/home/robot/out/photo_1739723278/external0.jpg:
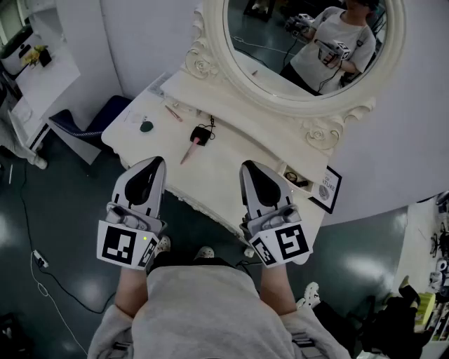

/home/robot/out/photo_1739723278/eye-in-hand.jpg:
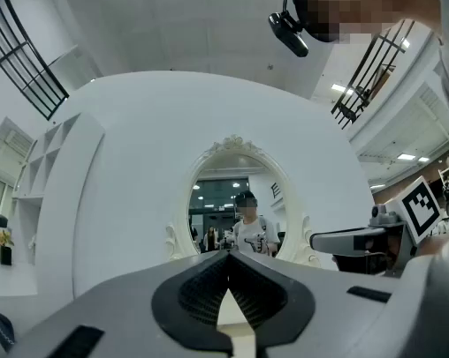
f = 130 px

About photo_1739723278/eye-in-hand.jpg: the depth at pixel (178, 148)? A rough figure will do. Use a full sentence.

Measured from the camera, pixel (178, 148) is 72cm away.

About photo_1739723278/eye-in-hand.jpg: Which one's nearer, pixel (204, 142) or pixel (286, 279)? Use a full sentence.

Of pixel (204, 142) and pixel (286, 279), the lower depth value goes to pixel (286, 279).

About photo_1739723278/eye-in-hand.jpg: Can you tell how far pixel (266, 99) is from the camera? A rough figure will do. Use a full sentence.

Relative to the camera, pixel (266, 99) sits at a depth of 90cm.

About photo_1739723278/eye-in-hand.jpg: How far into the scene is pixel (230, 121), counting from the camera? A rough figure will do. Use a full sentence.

Pixel (230, 121) is at a depth of 79cm.

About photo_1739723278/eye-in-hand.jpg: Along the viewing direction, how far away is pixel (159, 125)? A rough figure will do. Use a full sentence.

The range from the camera to pixel (159, 125) is 82cm.

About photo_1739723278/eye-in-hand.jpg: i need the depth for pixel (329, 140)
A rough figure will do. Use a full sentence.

Pixel (329, 140) has a depth from the camera of 75cm.

